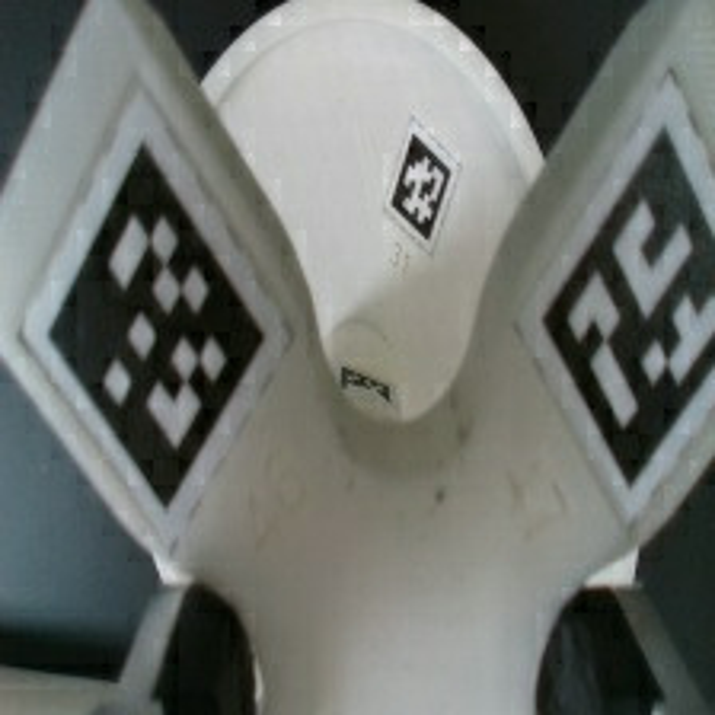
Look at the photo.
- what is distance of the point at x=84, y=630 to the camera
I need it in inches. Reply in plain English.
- The estimated depth of the point at x=84, y=630 from the camera is 10.2in.
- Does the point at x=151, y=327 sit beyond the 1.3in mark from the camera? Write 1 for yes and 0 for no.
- 1
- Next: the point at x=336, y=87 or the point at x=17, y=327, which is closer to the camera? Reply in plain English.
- In the depth comparison of the point at x=336, y=87 and the point at x=17, y=327, the closer one is the point at x=17, y=327.
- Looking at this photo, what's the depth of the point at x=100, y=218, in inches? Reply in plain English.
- Measured from the camera, the point at x=100, y=218 is 2.4in away.
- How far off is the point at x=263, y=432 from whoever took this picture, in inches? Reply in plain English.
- The point at x=263, y=432 is at a depth of 2.7in.
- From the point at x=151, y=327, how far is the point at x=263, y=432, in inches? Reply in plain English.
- Between the point at x=151, y=327 and the point at x=263, y=432, the distance is 0.6in.
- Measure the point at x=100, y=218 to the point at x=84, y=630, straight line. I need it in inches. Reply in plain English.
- A string stretched from the point at x=100, y=218 to the point at x=84, y=630 would measure 9.6in.
